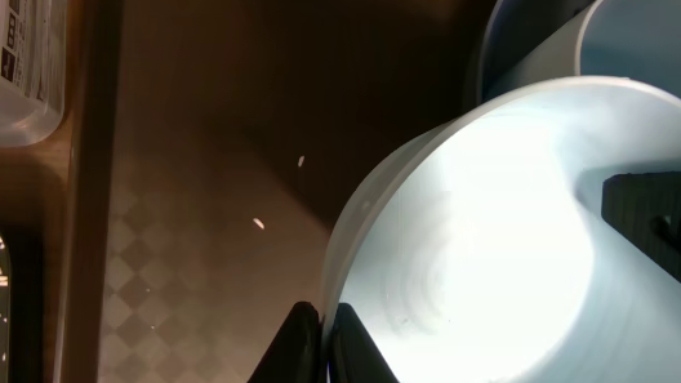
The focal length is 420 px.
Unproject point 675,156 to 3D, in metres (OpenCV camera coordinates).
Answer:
(0.086, -0.009, 0.111)

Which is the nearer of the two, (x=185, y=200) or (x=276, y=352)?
(x=276, y=352)

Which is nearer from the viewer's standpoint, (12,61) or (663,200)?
(663,200)

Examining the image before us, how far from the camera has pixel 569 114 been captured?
108 millimetres

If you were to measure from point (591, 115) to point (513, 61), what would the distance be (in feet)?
0.349

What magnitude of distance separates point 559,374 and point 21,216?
227 mm

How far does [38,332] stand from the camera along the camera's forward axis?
18.2 centimetres

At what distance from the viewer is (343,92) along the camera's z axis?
22.2 centimetres

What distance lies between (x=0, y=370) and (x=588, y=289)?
0.238m

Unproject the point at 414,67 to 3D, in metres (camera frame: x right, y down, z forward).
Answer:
(0.041, -0.069, 0.233)

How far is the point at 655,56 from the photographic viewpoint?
7.58 inches

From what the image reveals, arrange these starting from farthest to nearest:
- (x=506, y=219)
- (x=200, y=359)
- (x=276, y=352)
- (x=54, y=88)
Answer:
(x=200, y=359) → (x=54, y=88) → (x=506, y=219) → (x=276, y=352)

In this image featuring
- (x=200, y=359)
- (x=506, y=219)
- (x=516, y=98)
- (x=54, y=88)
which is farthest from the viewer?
(x=200, y=359)

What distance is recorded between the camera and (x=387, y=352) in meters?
0.133

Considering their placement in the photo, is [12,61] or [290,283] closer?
[12,61]

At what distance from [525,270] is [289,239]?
0.111m

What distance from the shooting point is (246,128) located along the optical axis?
209 mm

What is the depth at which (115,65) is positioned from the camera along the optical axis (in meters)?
0.195

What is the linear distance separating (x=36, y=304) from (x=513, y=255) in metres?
0.200

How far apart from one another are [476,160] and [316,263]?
0.112 m

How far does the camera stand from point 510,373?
0.144m

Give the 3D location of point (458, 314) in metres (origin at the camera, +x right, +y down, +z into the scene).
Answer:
(0.037, 0.039, 0.138)

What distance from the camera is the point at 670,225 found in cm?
11.5
